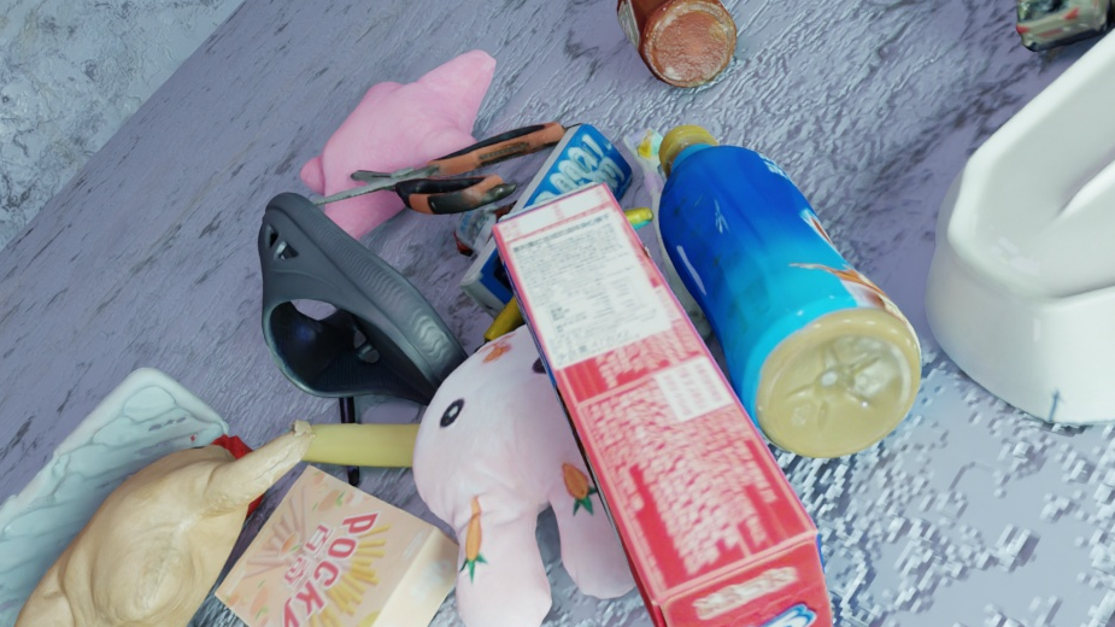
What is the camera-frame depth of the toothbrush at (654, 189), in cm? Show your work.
Edges: (651, 128), (702, 335)
Actual size across the view ≈ 11.1 cm
Size in pixels = √((702 - 651)² + (335 - 128)²) = 213 px
Focal length ≈ 1110 px
Depth = focal length · actual size / size in pixels = 1110 · 11.1 / 213 = 57.8 cm
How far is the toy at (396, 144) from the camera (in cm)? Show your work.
Edges: (324, 211), (492, 56)
Actual size across the view ≈ 18.2 cm
Size in pixels = √((492 - 324)² + (211 - 56)²) = 229 px
Depth = focal length · actual size / size in pixels = 1110 · 18.2 / 229 = 88.2 cm
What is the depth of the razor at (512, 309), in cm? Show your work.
Edges: (483, 338), (647, 207)
Actual size across the view ≈ 10.3 cm
Size in pixels = √((647 - 483)² + (338 - 207)²) = 210 px
Depth = focal length · actual size / size in pixels = 1110 · 10.3 / 210 = 54.4 cm
